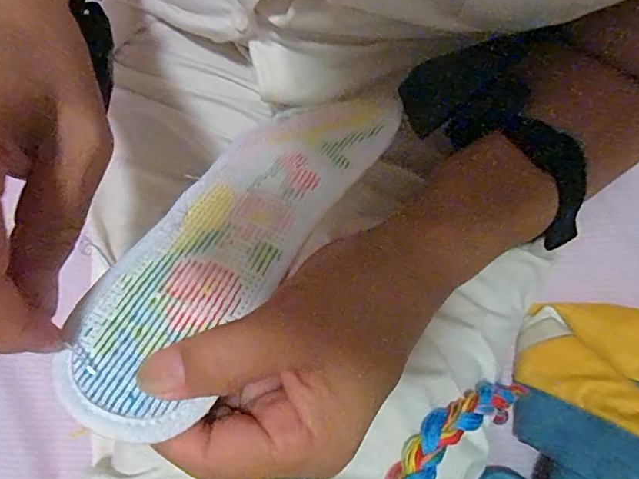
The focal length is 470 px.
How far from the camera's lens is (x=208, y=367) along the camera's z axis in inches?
5.52

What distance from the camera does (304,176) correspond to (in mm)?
206

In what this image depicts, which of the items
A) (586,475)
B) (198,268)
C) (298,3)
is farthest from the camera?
(586,475)

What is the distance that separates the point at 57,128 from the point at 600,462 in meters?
0.33

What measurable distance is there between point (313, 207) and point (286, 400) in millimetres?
78

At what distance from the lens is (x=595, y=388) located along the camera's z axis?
1.044 feet

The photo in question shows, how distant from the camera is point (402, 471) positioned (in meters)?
0.19

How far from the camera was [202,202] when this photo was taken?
195 millimetres

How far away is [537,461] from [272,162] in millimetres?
267

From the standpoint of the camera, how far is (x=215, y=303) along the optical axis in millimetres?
169

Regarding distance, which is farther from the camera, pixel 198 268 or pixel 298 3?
pixel 298 3

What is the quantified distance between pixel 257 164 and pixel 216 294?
0.07 meters

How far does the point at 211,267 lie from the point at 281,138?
3.49 inches

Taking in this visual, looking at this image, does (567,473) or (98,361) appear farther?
(567,473)

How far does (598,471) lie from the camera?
0.956ft

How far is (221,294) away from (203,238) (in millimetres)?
26

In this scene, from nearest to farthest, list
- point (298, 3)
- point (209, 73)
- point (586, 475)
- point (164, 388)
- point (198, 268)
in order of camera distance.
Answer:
1. point (164, 388)
2. point (198, 268)
3. point (298, 3)
4. point (586, 475)
5. point (209, 73)

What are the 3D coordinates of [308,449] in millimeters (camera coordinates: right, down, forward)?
(-4, 68, 150)

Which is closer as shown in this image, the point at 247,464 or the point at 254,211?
the point at 247,464

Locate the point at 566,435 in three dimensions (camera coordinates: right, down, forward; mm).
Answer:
(155, 125, 311)

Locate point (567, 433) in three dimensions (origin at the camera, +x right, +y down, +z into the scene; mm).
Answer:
(156, 123, 311)

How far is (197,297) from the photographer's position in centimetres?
16.9

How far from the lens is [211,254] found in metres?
0.18
